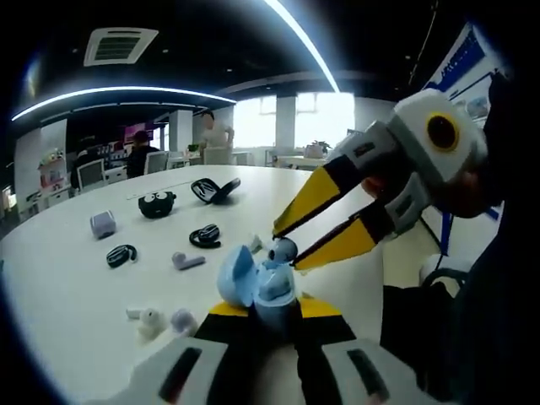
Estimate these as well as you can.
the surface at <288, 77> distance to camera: 3.343 m
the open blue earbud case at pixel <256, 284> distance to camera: 0.086 m
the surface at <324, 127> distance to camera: 4.079 m
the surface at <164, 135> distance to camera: 5.338 m
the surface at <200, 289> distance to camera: 0.128 m
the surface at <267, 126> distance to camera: 4.748 m
